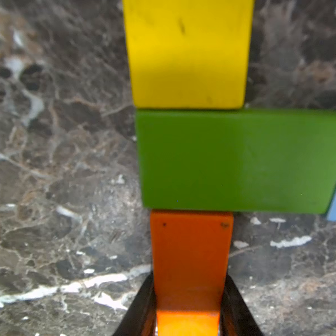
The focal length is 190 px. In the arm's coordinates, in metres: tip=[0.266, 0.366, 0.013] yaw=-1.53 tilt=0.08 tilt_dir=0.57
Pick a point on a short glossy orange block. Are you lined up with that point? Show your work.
Short glossy orange block: at (190, 247)
Spot straight below the gripper: (188, 279)
Error right in the picture ≈ 0.002 m
Error up in the picture ≈ 0.033 m
Picture right, in the arm's axes = (cos(yaw), sin(yaw)) = (cos(-1.53), sin(-1.53)) = (0.041, -0.999)
Picture up, in the arm's axes = (-sin(yaw), cos(yaw)) = (0.999, 0.041)
Move = error right × picture right + error up × picture up = 0.002 × (0.041, -0.999) + 0.033 × (0.999, 0.041) = (0.033, -0.001) m
New position = tip + move = (0.266, 0.366) + (0.033, -0.001) = (0.299, 0.365) m
Distance to move = √(0.033² + (-0.001)²) = 0.033 m
Lined up (within 0.02 m)? 0.033 ≥ 0.02, so no
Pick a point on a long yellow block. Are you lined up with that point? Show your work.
Long yellow block: at (187, 52)
Spot straight below the gripper: (188, 279)
Error right in the picture ≈ 0.001 m
Error up in the picture ≈ 0.090 m
Picture right, in the arm's axes = (cos(yaw), sin(yaw)) = (cos(-1.53), sin(-1.53)) = (0.041, -0.999)
Picture up, in the arm's axes = (-sin(yaw), cos(yaw)) = (0.999, 0.041)
Move = error right × picture right + error up × picture up = 0.001 × (0.041, -0.999) + 0.090 × (0.999, 0.041) = (0.090, 0.003) m
New position = tip + move = (0.266, 0.366) + (0.090, 0.003) = (0.356, 0.369) m
Distance to move = √(0.090² + 0.003²) = 0.090 m
Lined up (within 0.02 m)? 0.090 ≥ 0.02, so no
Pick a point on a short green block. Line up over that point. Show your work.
Short green block: at (240, 159)
Spot straight below the gripper: (188, 279)
Error right in the picture ≈ 0.016 m
Error up in the picture ≈ 0.065 m
Picture right, in the arm's axes = (cos(yaw), sin(yaw)) = (cos(-1.53), sin(-1.53)) = (0.041, -0.999)
Picture up, in the arm's axes = (-sin(yaw), cos(yaw)) = (0.999, 0.041)
Move = error right × picture right + error up × picture up = 0.016 × (0.041, -0.999) + 0.065 × (0.999, 0.041) = (0.066, -0.013) m
New position = tip + move = (0.266, 0.366) + (0.066, -0.013) = (0.332, 0.353) m
Distance to move = √(0.066² + (-0.013)²) = 0.067 m
Already lined up (within 0.02 m)? 0.067 ≥ 0.02, so no
